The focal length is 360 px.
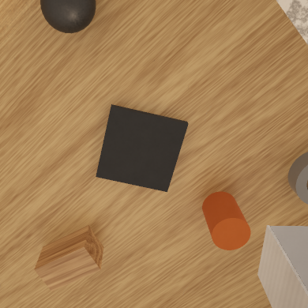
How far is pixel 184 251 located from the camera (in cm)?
39.7

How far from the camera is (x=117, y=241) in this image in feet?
1.272

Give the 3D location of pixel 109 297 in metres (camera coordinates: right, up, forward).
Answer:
(-0.053, -0.169, 0.418)

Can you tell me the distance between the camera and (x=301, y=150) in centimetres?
35.8

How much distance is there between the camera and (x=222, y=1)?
30.2cm

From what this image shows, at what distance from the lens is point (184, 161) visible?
0.356 m

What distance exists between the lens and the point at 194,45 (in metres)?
0.314

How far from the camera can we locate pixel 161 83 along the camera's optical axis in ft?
1.067

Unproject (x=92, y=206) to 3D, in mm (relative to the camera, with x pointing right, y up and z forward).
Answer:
(-64, -55, 370)

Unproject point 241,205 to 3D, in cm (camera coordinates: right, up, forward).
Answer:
(9.0, -5.3, 37.8)

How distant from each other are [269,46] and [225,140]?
91 mm

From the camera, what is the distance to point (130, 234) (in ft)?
1.264

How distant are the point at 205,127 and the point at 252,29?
93mm

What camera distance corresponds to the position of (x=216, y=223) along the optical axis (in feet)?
1.080
